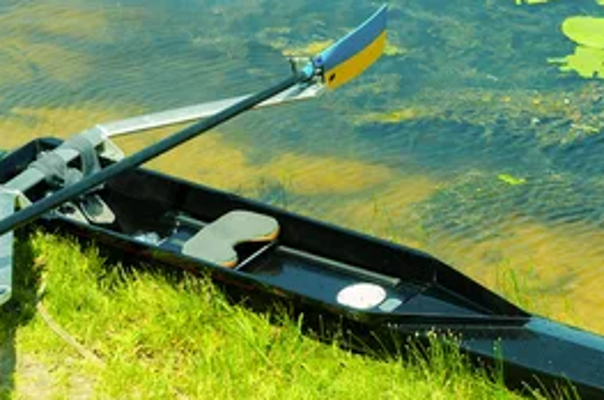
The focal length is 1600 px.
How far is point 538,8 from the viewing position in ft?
26.5

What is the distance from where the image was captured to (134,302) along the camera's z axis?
5523 millimetres

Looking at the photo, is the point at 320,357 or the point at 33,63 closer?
the point at 320,357

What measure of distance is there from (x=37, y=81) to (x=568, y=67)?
2.58 m

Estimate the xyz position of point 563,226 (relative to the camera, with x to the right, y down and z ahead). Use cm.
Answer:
(108, 11, 662)

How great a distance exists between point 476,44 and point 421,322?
2.97 meters

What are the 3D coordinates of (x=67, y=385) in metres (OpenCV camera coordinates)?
(-0.76, 0.60, 5.17)

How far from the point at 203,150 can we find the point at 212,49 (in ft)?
2.88

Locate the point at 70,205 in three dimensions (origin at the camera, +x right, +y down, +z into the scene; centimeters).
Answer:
(-86, 2, 587)

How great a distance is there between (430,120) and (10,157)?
2.18 metres

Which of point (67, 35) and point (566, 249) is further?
point (67, 35)

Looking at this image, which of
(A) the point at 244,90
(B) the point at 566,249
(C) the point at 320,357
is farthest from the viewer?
(A) the point at 244,90

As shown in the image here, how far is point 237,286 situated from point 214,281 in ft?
0.35

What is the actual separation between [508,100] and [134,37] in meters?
2.00

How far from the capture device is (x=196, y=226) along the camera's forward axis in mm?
5926

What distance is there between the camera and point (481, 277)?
20.8 feet

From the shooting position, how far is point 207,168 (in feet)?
23.6

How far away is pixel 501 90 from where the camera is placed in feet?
24.6

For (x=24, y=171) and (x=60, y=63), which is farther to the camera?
(x=60, y=63)

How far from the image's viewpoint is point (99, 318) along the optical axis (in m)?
5.48

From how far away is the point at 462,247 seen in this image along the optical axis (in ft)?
21.4

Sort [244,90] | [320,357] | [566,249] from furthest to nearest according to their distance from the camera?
[244,90], [566,249], [320,357]

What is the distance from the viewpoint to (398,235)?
6592 millimetres
